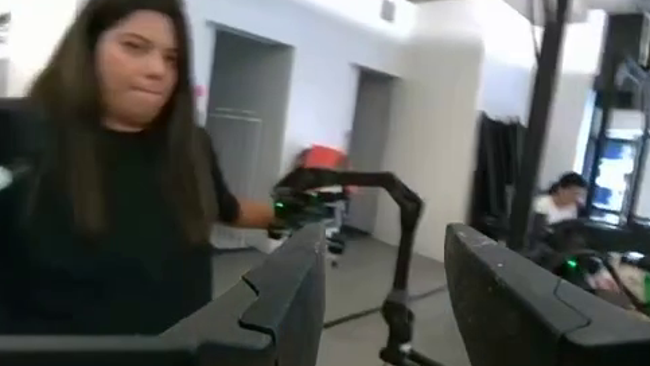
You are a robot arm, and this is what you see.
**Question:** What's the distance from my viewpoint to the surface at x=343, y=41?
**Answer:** Somewhere near 172.6 in.

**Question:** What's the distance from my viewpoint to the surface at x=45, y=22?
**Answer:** Somewhere near 123.3 in.

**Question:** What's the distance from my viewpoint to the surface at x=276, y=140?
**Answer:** Somewhere near 167.8 in.

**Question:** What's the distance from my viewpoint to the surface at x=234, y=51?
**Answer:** Somewhere near 170.4 in.

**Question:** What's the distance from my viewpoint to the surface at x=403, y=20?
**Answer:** Somewhere near 188.9 in.

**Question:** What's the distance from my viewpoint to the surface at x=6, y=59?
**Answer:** Somewhere near 137.0 in.

